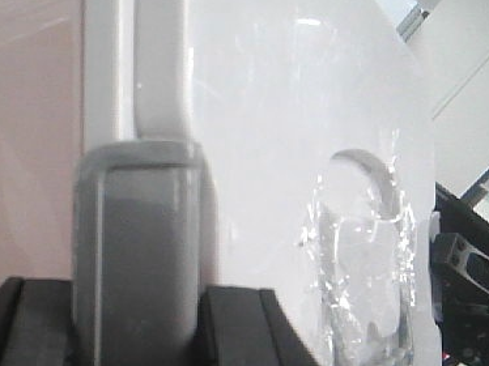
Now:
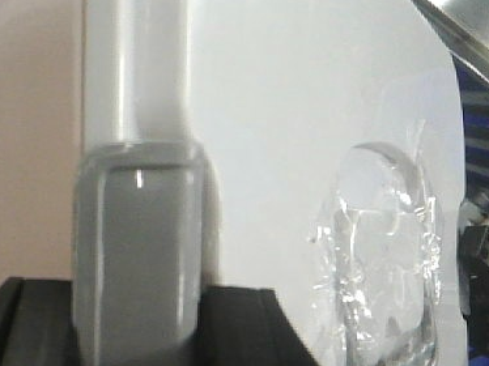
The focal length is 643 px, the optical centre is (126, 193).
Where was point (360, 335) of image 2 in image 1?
[345, 338]
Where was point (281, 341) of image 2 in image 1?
on the gripper
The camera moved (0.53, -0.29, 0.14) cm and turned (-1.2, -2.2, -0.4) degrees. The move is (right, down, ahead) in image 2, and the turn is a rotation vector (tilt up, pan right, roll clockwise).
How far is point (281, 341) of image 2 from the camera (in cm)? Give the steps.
Match in image 1: it moves with the camera, so can't triangulate
Depth by eye ≈ 9.5 cm
